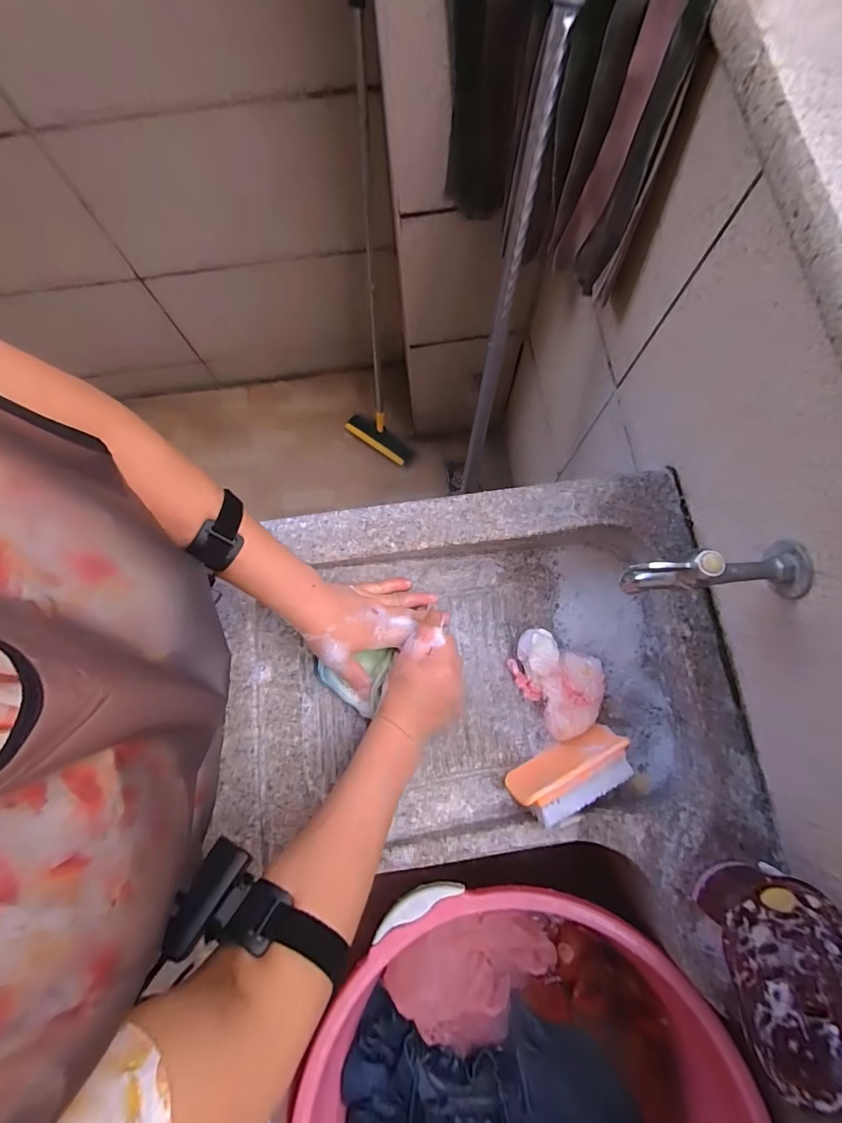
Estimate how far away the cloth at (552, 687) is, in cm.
52.5
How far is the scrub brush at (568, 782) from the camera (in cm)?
49.6
